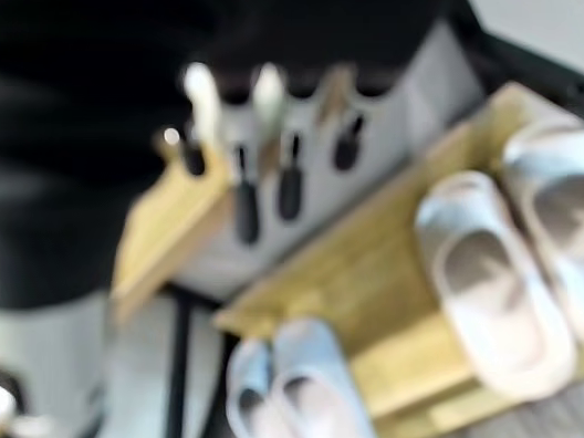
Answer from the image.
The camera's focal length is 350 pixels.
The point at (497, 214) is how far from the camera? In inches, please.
15.2

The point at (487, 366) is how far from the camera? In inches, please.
13.7

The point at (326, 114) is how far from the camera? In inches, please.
8.0

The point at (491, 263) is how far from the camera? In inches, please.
15.2

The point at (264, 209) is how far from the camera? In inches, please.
20.4

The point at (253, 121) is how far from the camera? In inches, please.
5.1

